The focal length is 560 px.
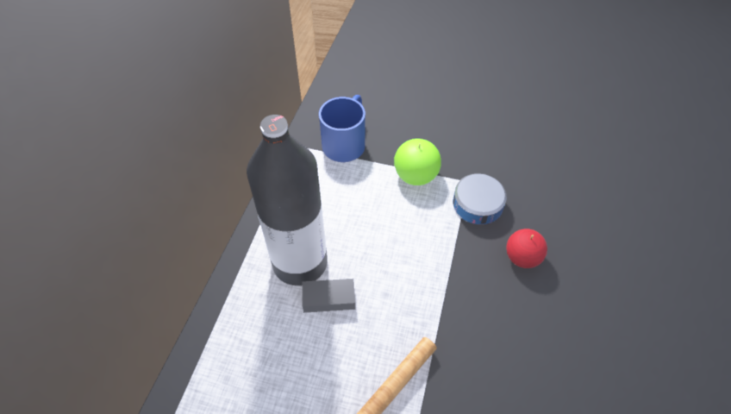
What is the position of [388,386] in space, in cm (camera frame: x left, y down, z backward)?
(-3.0, 24.0, -75.2)

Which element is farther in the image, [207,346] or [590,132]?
[590,132]

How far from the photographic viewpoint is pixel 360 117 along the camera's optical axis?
993mm

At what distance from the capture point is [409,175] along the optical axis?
3.057 ft

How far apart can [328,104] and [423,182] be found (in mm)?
215

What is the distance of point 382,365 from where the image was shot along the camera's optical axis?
79.5 centimetres

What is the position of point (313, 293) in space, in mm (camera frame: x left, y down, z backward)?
(77, 128, -833)

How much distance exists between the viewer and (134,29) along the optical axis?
3.418 ft

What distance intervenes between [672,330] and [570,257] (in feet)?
0.575

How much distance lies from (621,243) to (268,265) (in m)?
0.568

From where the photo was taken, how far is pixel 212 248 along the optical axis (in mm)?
1619

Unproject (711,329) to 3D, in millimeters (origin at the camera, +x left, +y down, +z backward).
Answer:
(-508, 179, -828)

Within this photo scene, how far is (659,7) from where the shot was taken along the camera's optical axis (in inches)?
49.89

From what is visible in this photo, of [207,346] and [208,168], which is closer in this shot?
[207,346]

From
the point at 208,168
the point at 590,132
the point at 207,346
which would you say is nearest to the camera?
the point at 207,346

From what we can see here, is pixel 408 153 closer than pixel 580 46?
Yes

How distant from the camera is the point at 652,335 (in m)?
0.823

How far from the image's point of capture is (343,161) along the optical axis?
1.004 meters

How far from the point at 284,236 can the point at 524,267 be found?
1.227 ft

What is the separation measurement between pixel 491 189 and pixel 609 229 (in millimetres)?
205

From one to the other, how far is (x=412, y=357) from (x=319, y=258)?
195 millimetres

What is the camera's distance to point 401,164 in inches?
36.74

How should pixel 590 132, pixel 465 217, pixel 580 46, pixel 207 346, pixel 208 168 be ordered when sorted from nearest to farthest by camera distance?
pixel 207 346, pixel 465 217, pixel 590 132, pixel 580 46, pixel 208 168
